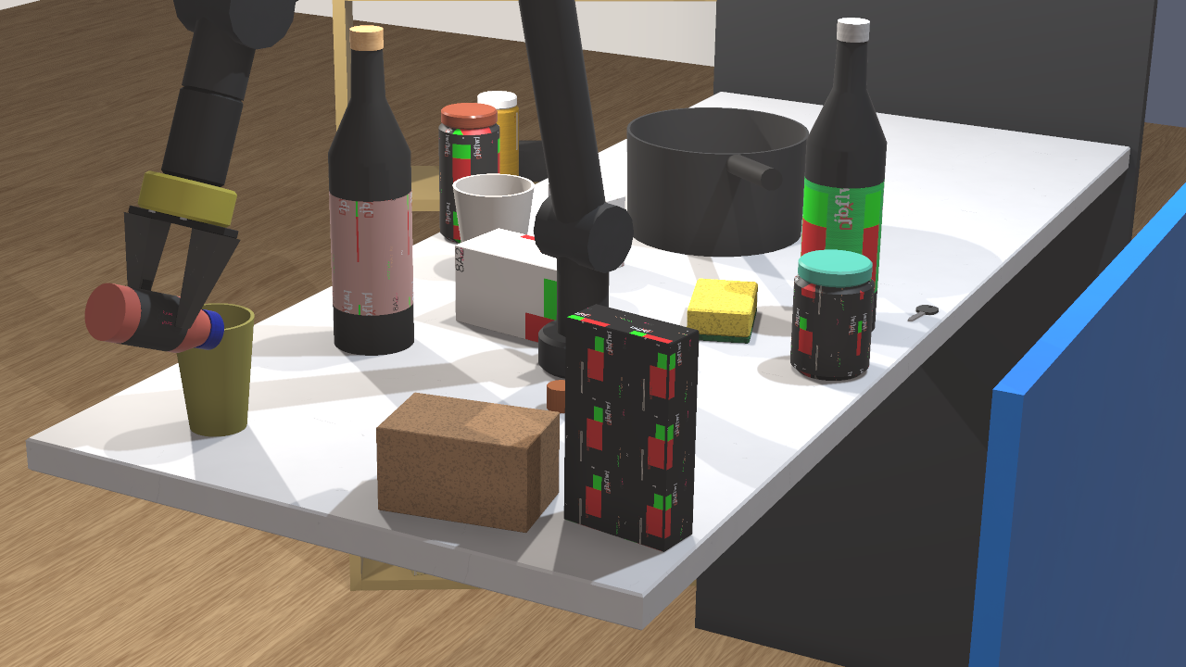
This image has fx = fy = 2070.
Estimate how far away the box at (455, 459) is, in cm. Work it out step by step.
Real size ≈ 14.5 cm
Edge pixels: (376, 449), (559, 474)
Apparent size = √((559 - 376)² + (474 - 449)²) = 185 px
Depth = focal length · real size / apparent size = 2070 · 14.5 / 185 = 162.2 cm
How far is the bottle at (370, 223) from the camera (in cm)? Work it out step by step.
Real size ≈ 30.7 cm
Edge pixels: (366, 25), (373, 355)
Apparent size = √((373 - 366)² + (355 - 25)²) = 330 px
Depth = focal length · real size / apparent size = 2070 · 30.7 / 330 = 192.6 cm
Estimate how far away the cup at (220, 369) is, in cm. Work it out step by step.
Real size ≈ 5.9 cm
Edge pixels: (179, 367), (250, 372)
Apparent size = √((250 - 179)² + (372 - 367)²) = 71 px
Depth = focal length · real size / apparent size = 2070 · 5.9 / 71 = 172.0 cm
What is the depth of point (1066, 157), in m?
2.617
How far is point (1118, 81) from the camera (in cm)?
265.2
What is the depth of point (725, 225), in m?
2.211
